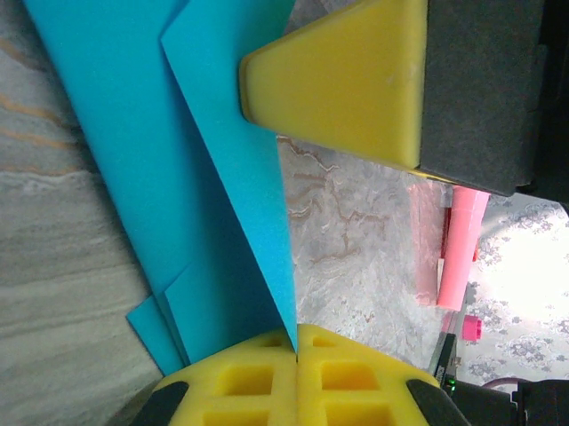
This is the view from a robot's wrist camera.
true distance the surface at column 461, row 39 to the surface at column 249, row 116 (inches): 2
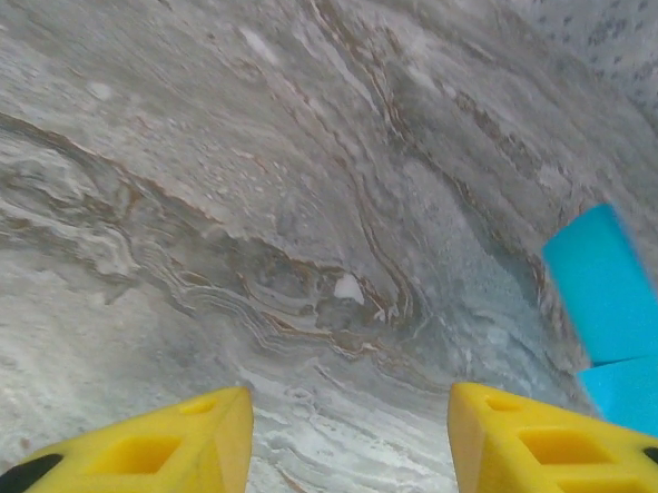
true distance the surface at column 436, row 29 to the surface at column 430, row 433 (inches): 14
